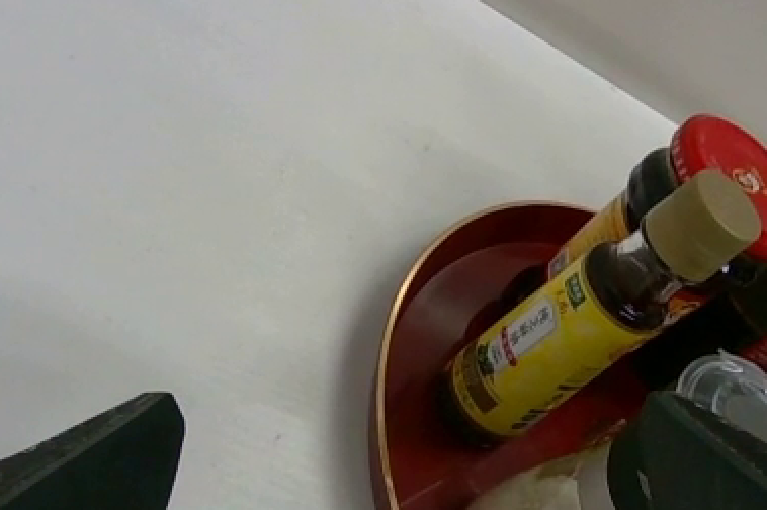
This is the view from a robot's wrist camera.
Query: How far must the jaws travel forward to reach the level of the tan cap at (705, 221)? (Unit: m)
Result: 0.094 m
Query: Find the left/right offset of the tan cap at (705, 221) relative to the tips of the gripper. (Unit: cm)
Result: 8.8 cm to the right
